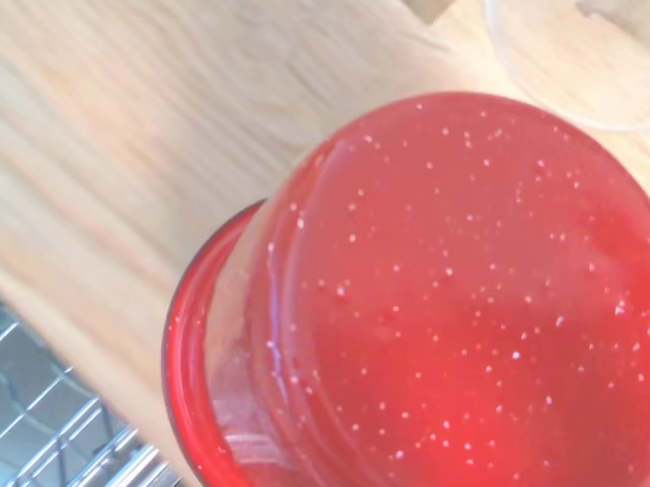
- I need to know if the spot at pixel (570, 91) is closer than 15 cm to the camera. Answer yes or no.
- no
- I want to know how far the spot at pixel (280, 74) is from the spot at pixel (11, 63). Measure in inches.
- approx. 3.1 in
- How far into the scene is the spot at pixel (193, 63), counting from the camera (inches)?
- approx. 9.1 in
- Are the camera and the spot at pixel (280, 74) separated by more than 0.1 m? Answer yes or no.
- yes
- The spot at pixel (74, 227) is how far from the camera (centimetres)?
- approx. 21.9 cm
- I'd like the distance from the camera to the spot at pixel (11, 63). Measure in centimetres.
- approx. 22.5 cm
